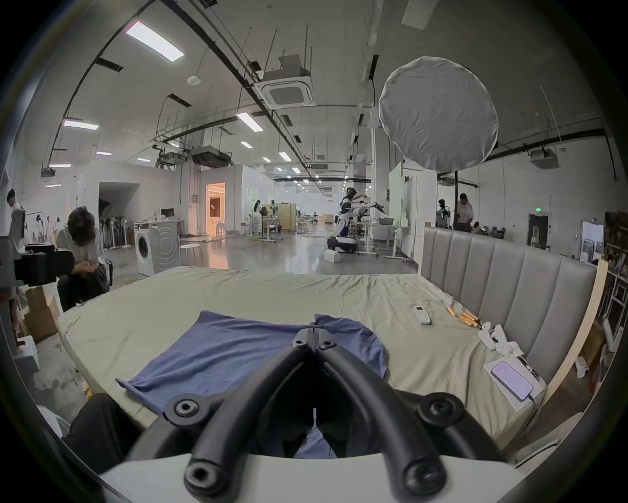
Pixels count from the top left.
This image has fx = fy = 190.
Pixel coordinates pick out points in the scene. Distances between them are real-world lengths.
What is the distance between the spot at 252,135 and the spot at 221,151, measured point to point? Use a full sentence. The spot at 221,151 lies at a distance from the spot at 252,135 of about 1472mm.
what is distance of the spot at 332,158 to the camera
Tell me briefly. The spot at 332,158 lies at roughly 7430mm from the camera.
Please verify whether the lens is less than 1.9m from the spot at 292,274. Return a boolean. true
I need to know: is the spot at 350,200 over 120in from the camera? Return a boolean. true
